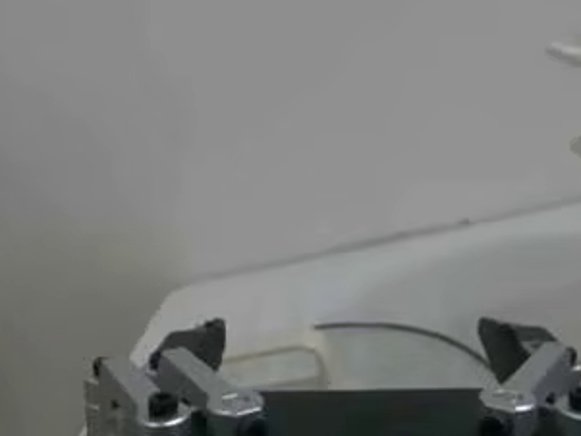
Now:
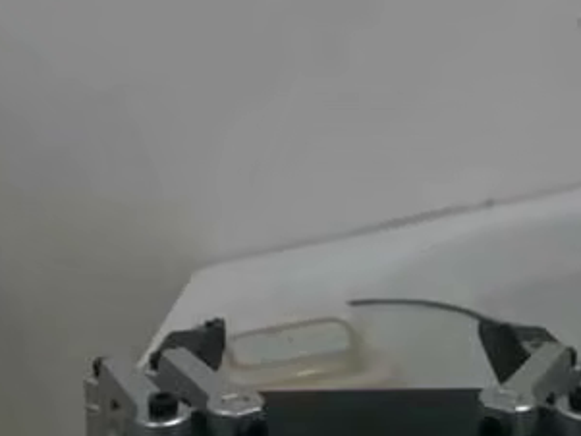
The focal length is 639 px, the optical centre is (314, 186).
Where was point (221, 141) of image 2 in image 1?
[197, 160]
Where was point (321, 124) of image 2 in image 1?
[297, 143]
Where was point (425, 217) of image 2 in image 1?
[401, 236]
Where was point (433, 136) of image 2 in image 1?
[409, 155]
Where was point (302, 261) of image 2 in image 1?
[277, 281]
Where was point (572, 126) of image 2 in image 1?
[546, 147]
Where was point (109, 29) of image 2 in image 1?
[84, 47]
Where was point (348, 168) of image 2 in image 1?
[324, 188]
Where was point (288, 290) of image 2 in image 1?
[263, 311]
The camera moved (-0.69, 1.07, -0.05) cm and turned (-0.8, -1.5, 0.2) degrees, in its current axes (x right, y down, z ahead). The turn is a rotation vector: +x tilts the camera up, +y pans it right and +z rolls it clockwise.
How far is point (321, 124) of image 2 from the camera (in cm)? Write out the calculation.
Same point in image 1: (297, 143)
Lens distortion: small
Corrected for the turn = (297, 143) rotated by (0.8, 1.5, -0.2) degrees = (314, 134)
Shift in y = 134 − 124 = 10 px
Pixels from centre = 134 − 186 = -52 px
Depth = (focal length × move down − pixels from centre × move ahead) / shift = (639 × 1.07 − (-52) × (-0.05)) / 10 = (683.73 − 2.6) / 10 = 681.13 / 10 = 68.1 cm
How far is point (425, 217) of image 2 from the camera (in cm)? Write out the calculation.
Same point in image 1: (401, 236)
Lens distortion: small
Corrected for the turn = (401, 236) rotated by (0.8, 1.5, -0.2) degrees = (418, 227)
Shift in y = 227 − 217 = 10 px
Pixels from centre = 227 − 186 = 41 px
Depth = (focal length × move down − pixels from centre × move ahead) / shift = (639 × 1.07 − 41 × (-0.05)) / 10 = (683.73 − (-2.05)) / 10 = 685.78 / 10 = 68.6 cm
